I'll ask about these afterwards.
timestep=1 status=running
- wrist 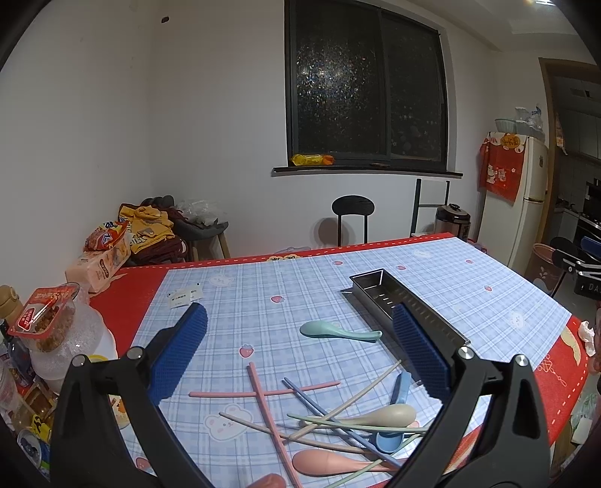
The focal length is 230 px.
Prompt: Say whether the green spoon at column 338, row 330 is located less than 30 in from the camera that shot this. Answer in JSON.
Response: {"answer": true}

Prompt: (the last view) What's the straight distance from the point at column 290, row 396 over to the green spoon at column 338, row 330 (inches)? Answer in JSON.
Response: {"answer_in": 6.0}

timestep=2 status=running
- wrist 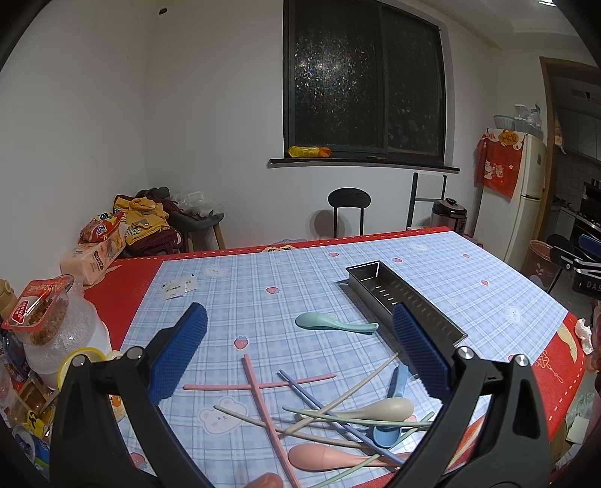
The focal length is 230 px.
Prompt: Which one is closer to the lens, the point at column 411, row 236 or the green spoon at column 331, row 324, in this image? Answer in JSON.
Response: {"answer": "green spoon at column 331, row 324"}

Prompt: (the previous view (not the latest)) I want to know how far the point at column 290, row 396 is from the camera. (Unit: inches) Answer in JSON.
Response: {"answer_in": 11.0}

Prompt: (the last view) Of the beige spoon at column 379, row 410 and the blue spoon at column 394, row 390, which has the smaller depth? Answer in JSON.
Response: {"answer": "beige spoon"}

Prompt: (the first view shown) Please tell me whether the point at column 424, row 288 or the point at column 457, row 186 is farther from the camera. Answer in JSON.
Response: {"answer": "point at column 457, row 186"}

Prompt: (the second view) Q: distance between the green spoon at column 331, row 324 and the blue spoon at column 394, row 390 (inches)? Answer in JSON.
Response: {"answer_in": 6.6}

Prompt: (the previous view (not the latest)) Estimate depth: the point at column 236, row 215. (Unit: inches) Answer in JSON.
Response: {"answer_in": 53.2}

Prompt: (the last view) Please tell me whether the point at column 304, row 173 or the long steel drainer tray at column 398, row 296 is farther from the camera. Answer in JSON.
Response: {"answer": "point at column 304, row 173"}

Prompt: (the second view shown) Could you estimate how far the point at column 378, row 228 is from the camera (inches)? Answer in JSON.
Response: {"answer_in": 64.6}

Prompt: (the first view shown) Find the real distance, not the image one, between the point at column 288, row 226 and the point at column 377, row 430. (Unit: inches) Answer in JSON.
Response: {"answer_in": 51.3}

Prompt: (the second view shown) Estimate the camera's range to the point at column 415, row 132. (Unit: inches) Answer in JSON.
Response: {"answer_in": 60.7}

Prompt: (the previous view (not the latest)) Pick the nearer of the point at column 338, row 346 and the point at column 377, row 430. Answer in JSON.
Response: {"answer": "point at column 377, row 430"}

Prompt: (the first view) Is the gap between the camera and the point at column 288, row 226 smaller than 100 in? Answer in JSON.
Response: {"answer": true}

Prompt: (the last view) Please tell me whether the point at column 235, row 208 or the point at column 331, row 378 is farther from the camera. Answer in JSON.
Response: {"answer": "point at column 235, row 208"}

